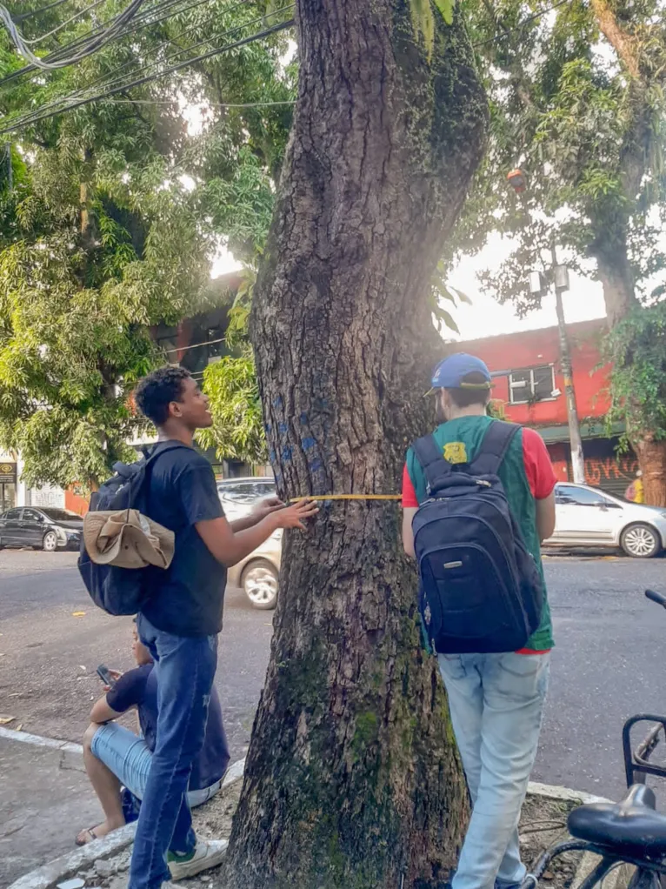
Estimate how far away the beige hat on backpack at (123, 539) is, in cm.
255.3
